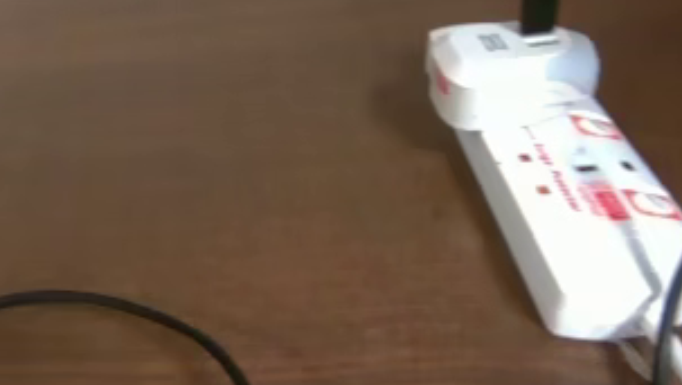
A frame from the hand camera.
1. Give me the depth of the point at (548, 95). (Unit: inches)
14.0
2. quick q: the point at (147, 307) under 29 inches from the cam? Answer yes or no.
Yes.
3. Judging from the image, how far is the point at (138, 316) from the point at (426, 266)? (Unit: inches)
4.9
